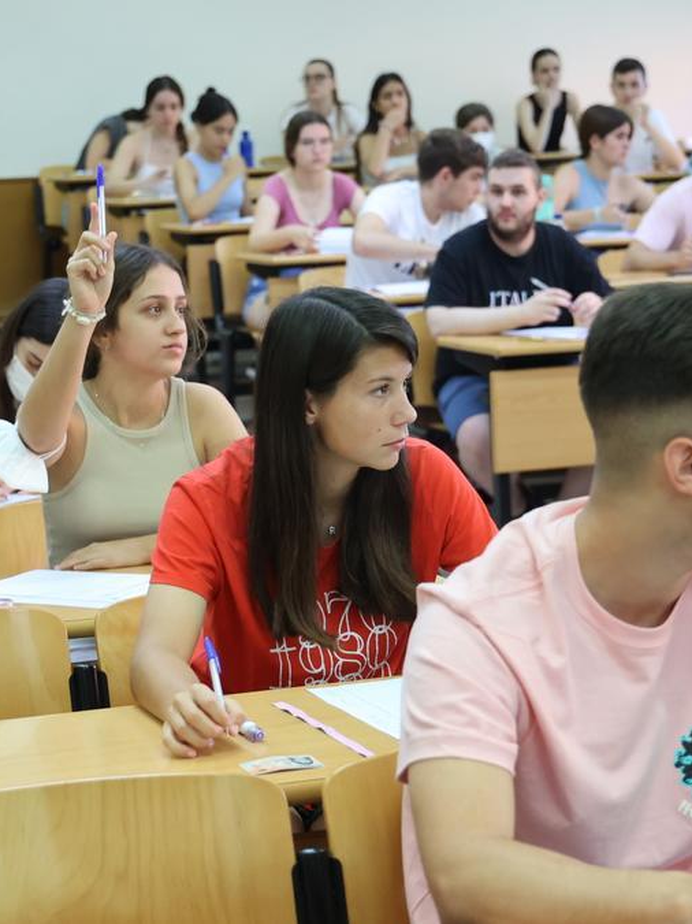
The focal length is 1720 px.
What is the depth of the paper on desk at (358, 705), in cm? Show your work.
Opposite edges: (307, 691), (402, 691)
True size ≈ 11.3 cm
Size in the image = 402 - 307 = 95 px
Depth = focal length × true size / size in the image = 1720 × 11.3 / 95 = 204.6 cm
